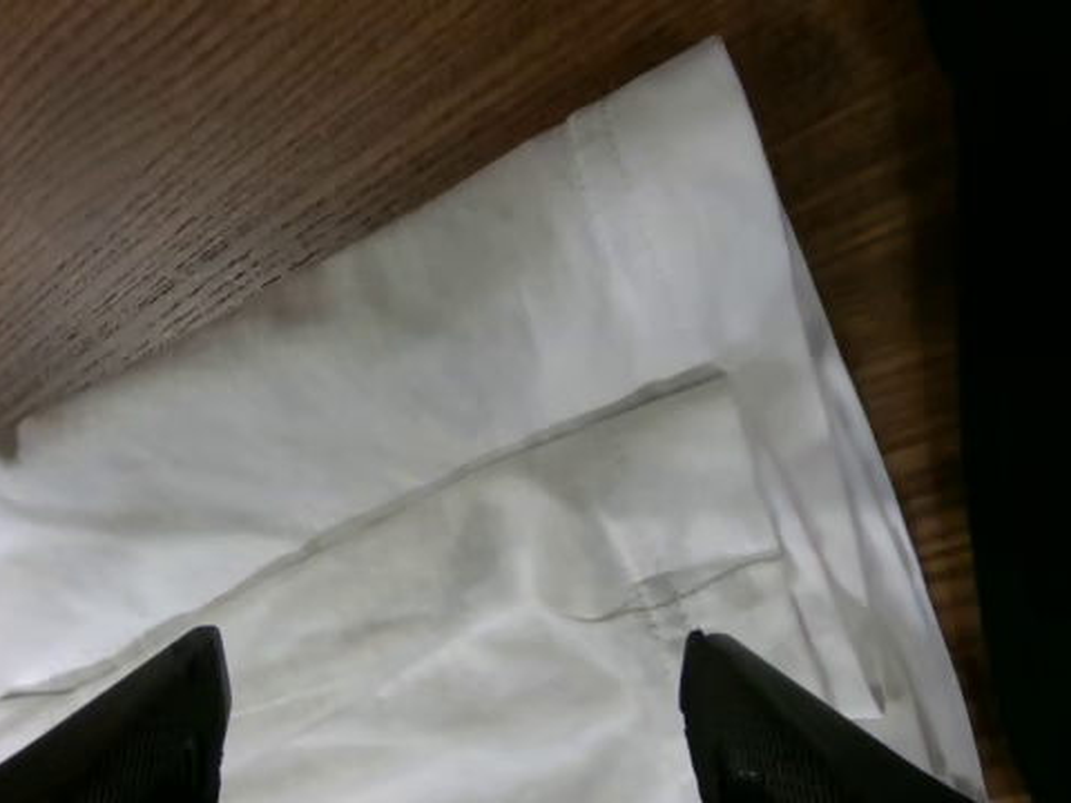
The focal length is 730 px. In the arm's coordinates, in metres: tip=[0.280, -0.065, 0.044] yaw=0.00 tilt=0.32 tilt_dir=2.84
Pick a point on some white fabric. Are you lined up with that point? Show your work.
White fabric: at (505, 458)
Where the gripper would land: (544, 507)
Error right in the image: about -0.008 m
Error up in the image: about 0.008 m
Image right, in the arm's axes = (cos(yaw), sin(yaw)) = (cos(0.00), sin(0.00)) = (1.000, 0.000)
Image up, in the arm's axes = (-sin(yaw), cos(yaw)) = (0.000, 1.000)
Move = error right * image right + error up * image up = -0.008 * (1.000, 0.000) + 0.008 * (0.000, 1.000) = (-0.008, 0.008) m
Target = tip + move = (0.280, -0.065) + (-0.008, 0.008) = (0.272, -0.057) m
Length of the move = sqrt((-0.008)^2 + 0.008^2) = 0.011 m
Lined up (within 0.02 m)? 0.011 < 0.02, so yes
